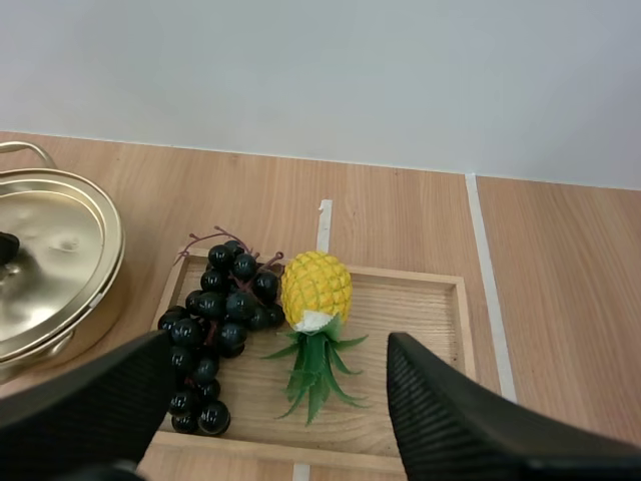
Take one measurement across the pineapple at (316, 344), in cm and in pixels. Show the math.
Actual size ≈ 12.6 cm
Edges: (312, 419), (322, 252)
Size in pixels = √((322 − 312)² + (419 − 252)²) = 167 px
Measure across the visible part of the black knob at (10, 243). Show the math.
Actual size ≈ 1.9 cm
Edges: (10, 234), (10, 261)
Size in pixels = 261 − 234 = 27 px
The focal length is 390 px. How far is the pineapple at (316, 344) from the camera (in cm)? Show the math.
Distance from the camera = focal length × actual size / size in pixels = 390 × 12.6 / 167 = 29.4 cm
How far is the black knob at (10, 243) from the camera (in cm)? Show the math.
Distance from the camera = focal length × actual size / size in pixels = 390 × 1.9 / 27 = 27.4 cm
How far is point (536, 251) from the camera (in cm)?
40.0
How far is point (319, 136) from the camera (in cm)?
42.8
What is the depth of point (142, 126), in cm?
43.6
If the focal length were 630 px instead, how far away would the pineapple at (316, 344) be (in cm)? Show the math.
Distance from the camera = focal length × actual size / size in pixels = 630 × 12.6 / 167 = 47.5 cm
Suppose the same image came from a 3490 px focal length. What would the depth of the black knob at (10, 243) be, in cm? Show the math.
Distance from the camera = focal length × actual size / size in pixels = 3490 × 1.9 / 27 = 245.6 cm
